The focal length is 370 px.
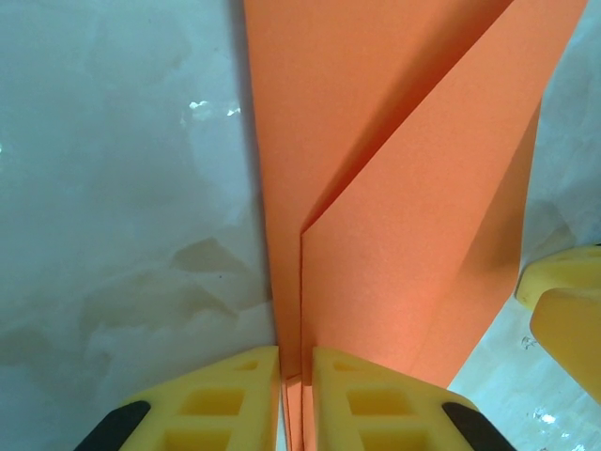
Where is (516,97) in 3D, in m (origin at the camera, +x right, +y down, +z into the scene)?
(0.063, -0.037, 0.104)

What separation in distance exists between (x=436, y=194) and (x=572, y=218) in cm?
7.6

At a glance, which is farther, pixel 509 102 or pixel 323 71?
pixel 509 102

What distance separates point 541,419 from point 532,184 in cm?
13.5

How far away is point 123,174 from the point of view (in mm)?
65

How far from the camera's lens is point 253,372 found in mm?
76

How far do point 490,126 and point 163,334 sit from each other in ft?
0.328

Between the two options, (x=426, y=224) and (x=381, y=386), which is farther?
(x=426, y=224)

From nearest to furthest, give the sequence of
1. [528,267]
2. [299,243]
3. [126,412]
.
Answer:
[126,412], [299,243], [528,267]

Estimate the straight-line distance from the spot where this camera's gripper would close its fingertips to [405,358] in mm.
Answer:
42

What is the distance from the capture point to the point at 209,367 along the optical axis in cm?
7.8

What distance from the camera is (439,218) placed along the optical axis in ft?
0.344

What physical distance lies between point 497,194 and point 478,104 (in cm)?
3.0

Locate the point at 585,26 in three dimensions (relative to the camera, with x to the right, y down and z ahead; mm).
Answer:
(86, -60, 108)

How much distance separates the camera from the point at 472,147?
0.335 ft

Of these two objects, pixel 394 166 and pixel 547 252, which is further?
pixel 547 252

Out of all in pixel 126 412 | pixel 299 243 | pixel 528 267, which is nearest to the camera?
pixel 126 412

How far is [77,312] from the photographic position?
68mm

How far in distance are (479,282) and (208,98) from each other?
10.5 cm

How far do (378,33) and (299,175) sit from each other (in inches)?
1.35

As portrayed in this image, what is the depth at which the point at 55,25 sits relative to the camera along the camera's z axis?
0.178ft

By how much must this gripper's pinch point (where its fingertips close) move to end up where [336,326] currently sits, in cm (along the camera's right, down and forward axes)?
(1.0, -0.8, 0.5)

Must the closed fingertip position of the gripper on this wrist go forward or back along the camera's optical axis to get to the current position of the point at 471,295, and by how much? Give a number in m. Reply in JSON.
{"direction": "forward", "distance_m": 0.030}

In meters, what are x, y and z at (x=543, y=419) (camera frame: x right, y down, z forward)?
(0.126, 0.096, 0.184)

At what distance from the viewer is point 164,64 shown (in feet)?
0.204

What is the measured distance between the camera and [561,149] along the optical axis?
121 millimetres

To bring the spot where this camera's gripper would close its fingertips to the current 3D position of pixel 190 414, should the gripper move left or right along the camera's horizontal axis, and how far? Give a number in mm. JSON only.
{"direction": "left", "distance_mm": 19}
